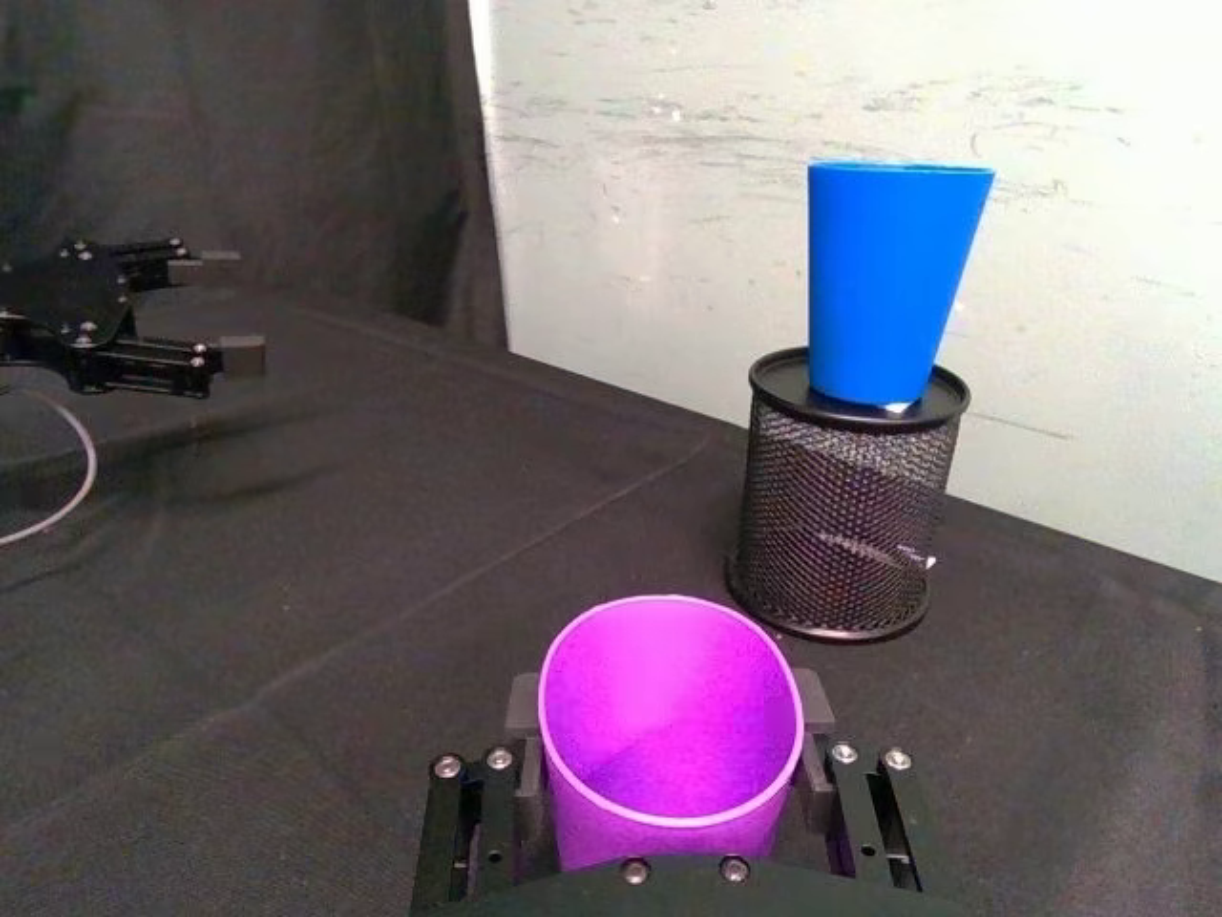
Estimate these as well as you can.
For the blue cup near (892, 228), the width is 50 mm.
The distance from the camera to the blue cup near (892, 228) is 247 mm.
The distance from the blue cup near (892, 228) to the purple cup near (669, 696) is 171 mm.
The real-world length of the blue cup near (892, 228) comes to approximately 84 mm.
The distance from the camera to the purple cup near (669, 696) comes out to 171 mm.
